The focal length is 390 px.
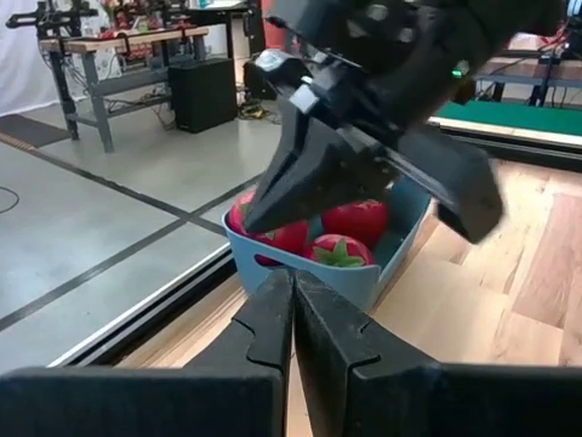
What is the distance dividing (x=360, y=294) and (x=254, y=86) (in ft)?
15.814

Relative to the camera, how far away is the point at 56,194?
8.697 ft

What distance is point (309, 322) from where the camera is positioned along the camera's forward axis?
80mm

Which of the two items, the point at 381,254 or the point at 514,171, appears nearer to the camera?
the point at 381,254

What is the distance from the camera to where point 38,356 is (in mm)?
1405

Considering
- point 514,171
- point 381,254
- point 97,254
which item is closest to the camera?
point 381,254

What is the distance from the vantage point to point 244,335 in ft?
0.216

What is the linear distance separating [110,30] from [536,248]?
13.142ft

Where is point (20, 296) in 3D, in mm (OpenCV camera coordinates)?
(-1254, 362, 1705)

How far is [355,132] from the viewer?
7.99 inches

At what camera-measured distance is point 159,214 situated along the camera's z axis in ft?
7.903

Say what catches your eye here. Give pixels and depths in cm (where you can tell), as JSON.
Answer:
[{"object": "blue-grey basket", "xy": [383, 273]}, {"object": "red tomatoes", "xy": [354, 223], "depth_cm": 40.0}]

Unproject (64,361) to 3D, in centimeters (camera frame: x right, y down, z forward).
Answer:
(-17.0, 10.7, 28.0)

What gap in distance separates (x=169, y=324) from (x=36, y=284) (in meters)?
1.845

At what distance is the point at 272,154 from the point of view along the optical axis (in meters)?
3.246

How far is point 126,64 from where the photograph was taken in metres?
4.292

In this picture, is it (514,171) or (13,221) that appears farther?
(13,221)

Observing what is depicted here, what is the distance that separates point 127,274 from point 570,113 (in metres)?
1.885
